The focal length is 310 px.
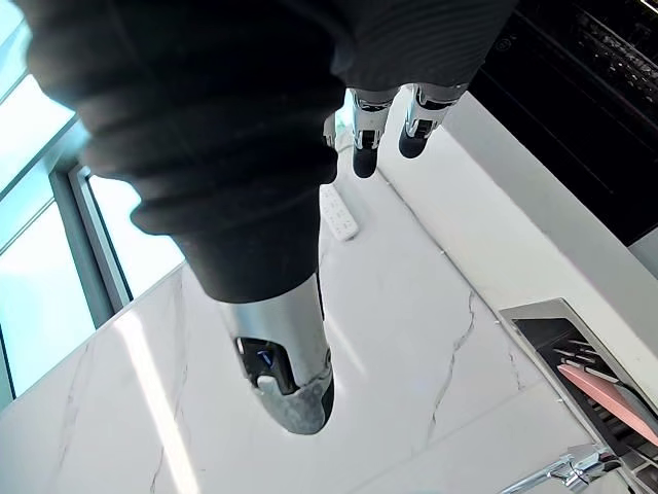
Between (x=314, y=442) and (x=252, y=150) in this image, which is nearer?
(x=252, y=150)

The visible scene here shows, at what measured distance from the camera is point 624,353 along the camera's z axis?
24.6cm

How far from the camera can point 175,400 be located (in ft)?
3.101

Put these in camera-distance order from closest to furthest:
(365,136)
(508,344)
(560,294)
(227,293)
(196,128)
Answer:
(196,128) → (227,293) → (365,136) → (560,294) → (508,344)

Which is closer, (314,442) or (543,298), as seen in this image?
(543,298)

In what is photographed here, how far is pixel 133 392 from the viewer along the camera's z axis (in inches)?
40.31

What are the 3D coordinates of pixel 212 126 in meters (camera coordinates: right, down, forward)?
(-0.016, -0.019, 0.045)

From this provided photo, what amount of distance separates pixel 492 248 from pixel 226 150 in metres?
0.384

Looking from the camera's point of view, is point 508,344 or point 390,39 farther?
point 508,344

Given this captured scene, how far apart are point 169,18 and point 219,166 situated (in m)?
0.020

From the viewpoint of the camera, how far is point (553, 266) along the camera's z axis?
25.9cm

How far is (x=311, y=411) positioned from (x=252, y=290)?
0.037 meters

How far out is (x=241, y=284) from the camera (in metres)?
0.063

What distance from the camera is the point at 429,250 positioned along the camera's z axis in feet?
2.670

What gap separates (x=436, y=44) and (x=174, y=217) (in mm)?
76

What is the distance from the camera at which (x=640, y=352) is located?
0.727 feet

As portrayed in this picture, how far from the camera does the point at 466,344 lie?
741mm

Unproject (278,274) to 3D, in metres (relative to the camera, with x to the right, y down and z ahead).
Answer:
(-0.009, 0.003, 0.063)

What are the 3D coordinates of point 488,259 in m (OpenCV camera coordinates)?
(0.218, 0.000, 0.404)

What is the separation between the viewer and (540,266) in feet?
0.931

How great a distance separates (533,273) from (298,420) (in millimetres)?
321

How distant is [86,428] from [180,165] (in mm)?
1431

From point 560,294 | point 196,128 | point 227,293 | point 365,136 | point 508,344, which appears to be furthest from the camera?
point 508,344
